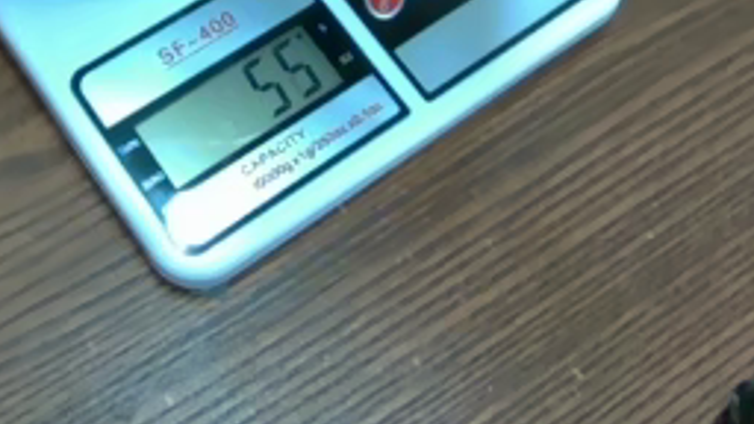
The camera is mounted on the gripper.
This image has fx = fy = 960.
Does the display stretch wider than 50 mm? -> no
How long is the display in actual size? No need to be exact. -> The physical length of the display comes to roughly 51 mm.
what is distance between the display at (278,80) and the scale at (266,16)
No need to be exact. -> A string stretched from the display at (278,80) to the scale at (266,16) would measure 18 mm.
